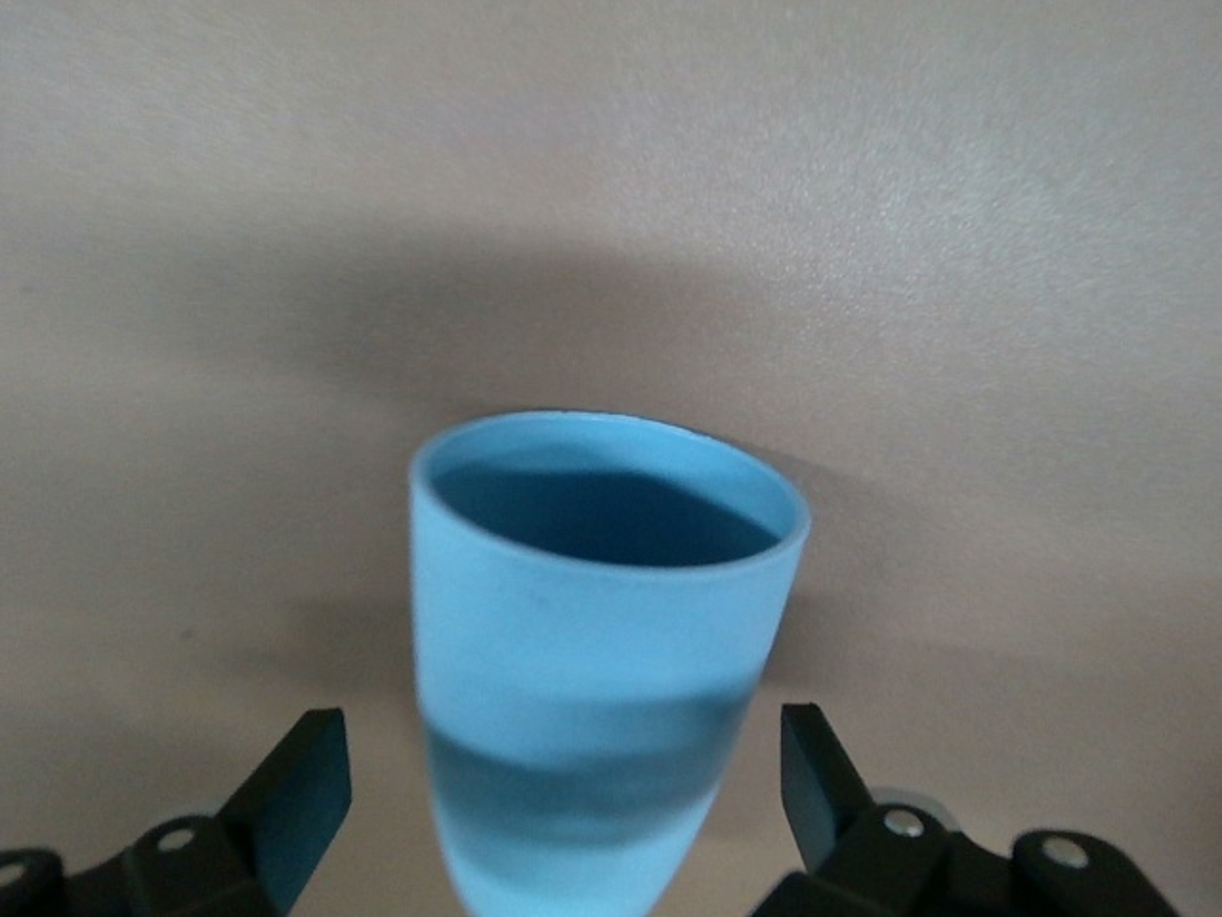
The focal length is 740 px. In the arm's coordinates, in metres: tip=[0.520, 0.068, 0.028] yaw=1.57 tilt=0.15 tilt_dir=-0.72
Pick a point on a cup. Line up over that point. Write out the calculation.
Cup: at (617, 726)
Going straight down, the gripper lands at: (567, 730)
Error right in the picture ≈ 0.014 m
Error up in the picture ≈ 0.022 m
Picture right, in the arm's axes = (cos(yaw), sin(yaw)) = (cos(1.57), sin(1.57)) = (0.001, 1.000)
Picture up, in the arm's axes = (-sin(yaw), cos(yaw)) = (-1.000, 0.001)
Move = error right × picture right + error up × picture up = 0.014 × (0.001, 1.000) + 0.022 × (-1.000, 0.001) = (-0.022, 0.014) m
Target = tip + move = (0.520, 0.068) + (-0.022, 0.014) = (0.498, 0.082) m
Distance to move = √((-0.022)² + 0.014²) = 0.026 m
Lined up already (within 0.02 m)? 0.026 ≥ 0.02, so no
